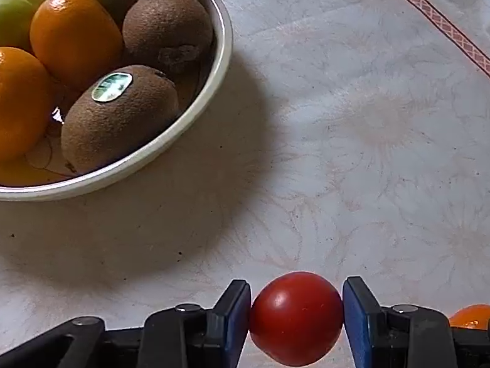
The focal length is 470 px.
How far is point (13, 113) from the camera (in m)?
0.20
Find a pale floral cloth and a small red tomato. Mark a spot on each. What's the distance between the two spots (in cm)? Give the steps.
Pale floral cloth: pixel (400, 127), depth ≈ 27.5 cm
Small red tomato: pixel (296, 317), depth ≈ 14.1 cm
Difference in the image plane ≈ 9.8 cm
Depth difference = 27.5 - 14.1 = 13.4 cm
Straight-line distance = √(difference in the image plane² + depth difference²) = √(9.8² + 13.4²) = 16.6 cm
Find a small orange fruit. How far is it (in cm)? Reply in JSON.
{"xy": [3, 90], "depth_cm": 19.3}
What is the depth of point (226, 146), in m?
0.25
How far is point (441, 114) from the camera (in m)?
0.28
